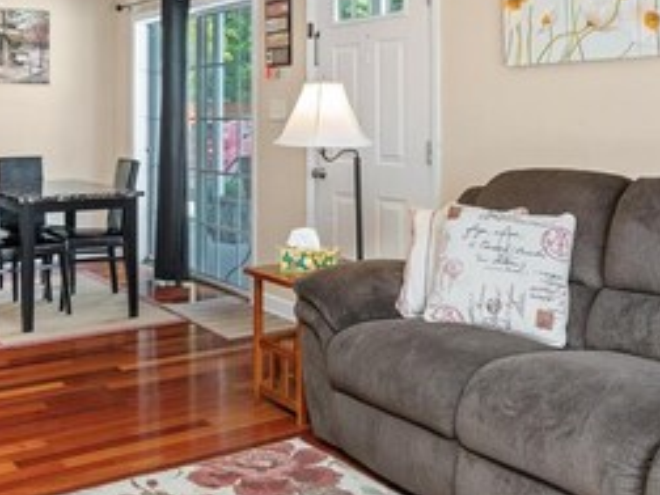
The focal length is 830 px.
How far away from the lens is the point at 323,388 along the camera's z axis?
310 cm

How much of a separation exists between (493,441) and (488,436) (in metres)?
0.02

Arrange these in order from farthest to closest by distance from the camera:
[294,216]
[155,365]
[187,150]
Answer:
[187,150]
[294,216]
[155,365]

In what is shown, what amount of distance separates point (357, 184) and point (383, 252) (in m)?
0.52

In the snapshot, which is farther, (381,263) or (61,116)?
(61,116)

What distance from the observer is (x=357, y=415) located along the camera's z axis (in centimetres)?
290

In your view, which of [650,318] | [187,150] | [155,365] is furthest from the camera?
[187,150]

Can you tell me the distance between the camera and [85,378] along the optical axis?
3780 millimetres

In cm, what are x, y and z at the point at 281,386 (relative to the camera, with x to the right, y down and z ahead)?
(-21, 57, 357)

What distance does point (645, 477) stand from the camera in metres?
2.02

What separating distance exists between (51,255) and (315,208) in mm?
1614

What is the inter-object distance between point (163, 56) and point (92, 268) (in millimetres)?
1869

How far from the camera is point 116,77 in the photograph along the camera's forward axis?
698cm

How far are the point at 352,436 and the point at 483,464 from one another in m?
0.62

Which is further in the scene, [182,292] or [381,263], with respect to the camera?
[182,292]

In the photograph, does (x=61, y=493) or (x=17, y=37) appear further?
(x=17, y=37)

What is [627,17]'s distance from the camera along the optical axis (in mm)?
3020

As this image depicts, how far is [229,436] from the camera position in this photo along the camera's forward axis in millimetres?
3202

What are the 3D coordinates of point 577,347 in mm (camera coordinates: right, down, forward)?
(779, 302, 2773)

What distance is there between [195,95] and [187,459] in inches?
145

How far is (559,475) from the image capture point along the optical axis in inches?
85.5

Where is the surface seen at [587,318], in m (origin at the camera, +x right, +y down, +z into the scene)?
(0.81, 0.21, 2.77)

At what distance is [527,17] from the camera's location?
3.36 metres
